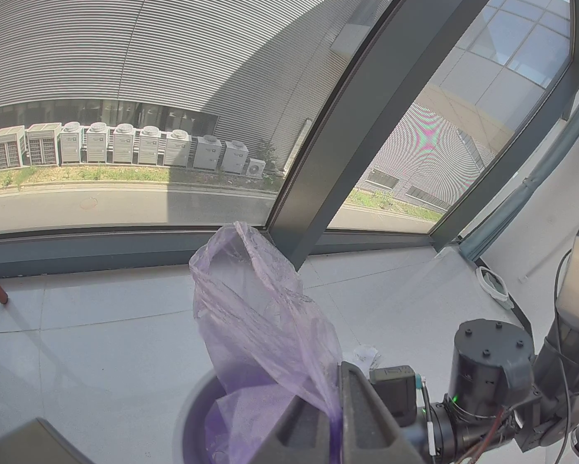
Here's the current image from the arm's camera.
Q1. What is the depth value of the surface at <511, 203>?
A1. ~142.6 cm

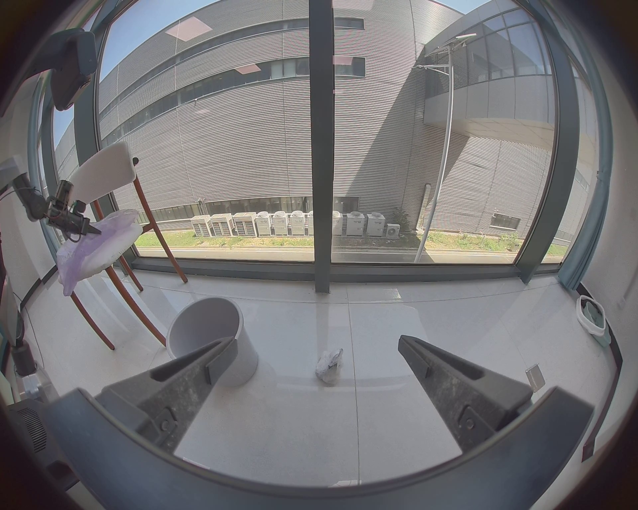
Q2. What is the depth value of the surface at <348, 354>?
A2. ~55.9 cm

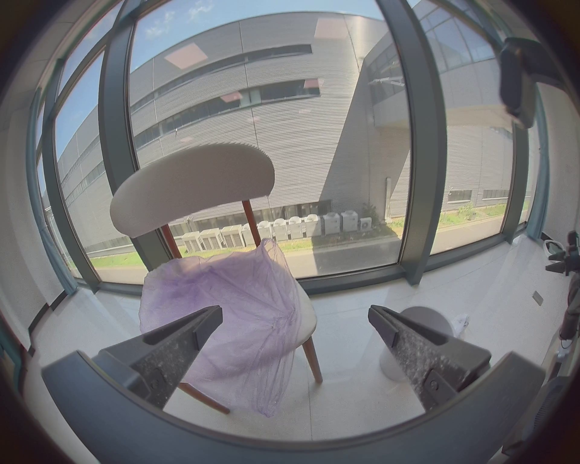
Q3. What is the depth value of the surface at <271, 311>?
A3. ~27.8 cm

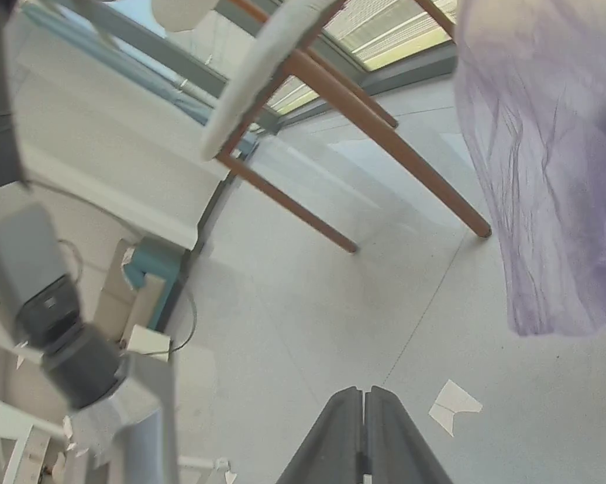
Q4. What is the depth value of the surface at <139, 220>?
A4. ~349.0 cm

